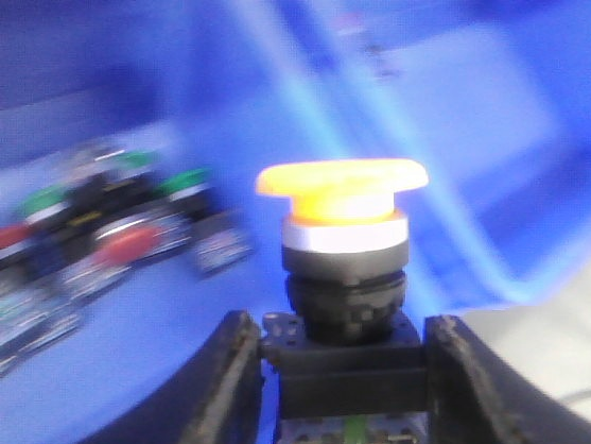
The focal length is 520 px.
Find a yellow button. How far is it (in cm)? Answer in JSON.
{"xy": [343, 191], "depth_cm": 9.8}
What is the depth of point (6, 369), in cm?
31.5
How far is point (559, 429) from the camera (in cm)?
6.9
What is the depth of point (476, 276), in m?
0.327
